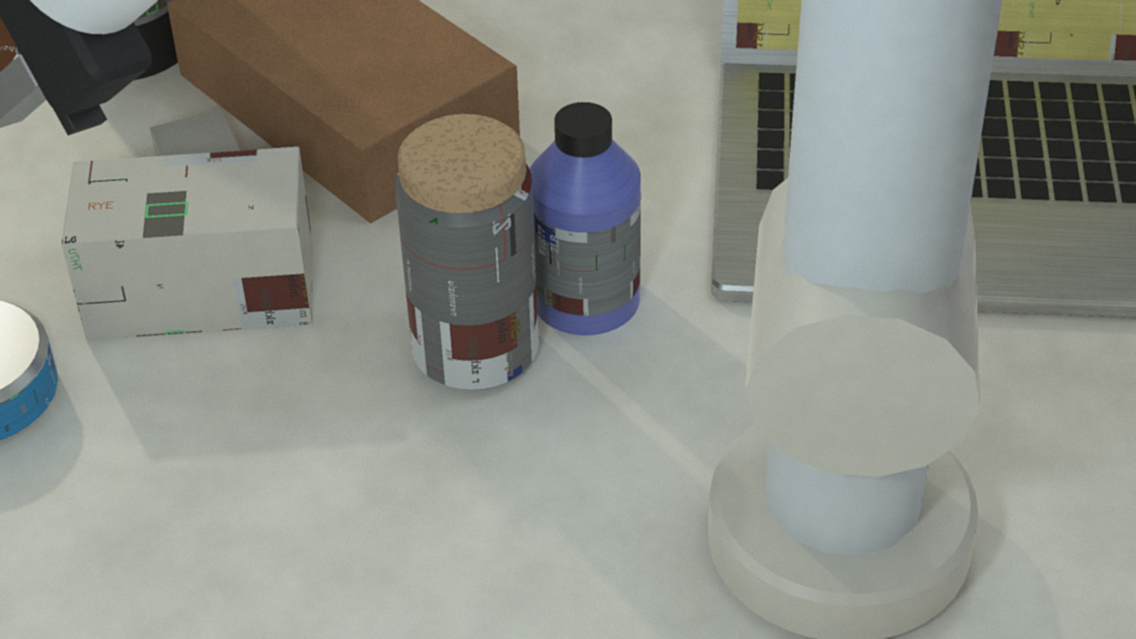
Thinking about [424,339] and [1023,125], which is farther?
[1023,125]

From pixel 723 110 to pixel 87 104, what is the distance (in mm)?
516

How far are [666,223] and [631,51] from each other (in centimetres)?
16.8

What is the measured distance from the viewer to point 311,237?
3.815 feet

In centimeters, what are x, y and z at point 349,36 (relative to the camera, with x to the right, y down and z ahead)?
(-13.1, -17.0, 122.3)

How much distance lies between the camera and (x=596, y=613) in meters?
0.976

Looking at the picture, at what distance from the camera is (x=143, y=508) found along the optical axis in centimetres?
103.0

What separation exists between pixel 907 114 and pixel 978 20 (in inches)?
1.73

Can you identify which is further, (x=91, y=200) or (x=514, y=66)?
(x=514, y=66)

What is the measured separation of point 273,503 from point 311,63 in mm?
300

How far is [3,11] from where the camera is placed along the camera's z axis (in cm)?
80.1

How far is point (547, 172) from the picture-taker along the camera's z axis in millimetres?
1060

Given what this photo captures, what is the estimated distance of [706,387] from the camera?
1.084 metres

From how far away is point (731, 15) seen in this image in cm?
126.2

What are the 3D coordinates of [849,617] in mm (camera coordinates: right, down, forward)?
(131, 138, 944)

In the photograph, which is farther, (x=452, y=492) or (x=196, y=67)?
(x=196, y=67)

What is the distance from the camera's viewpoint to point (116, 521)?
40.32 inches
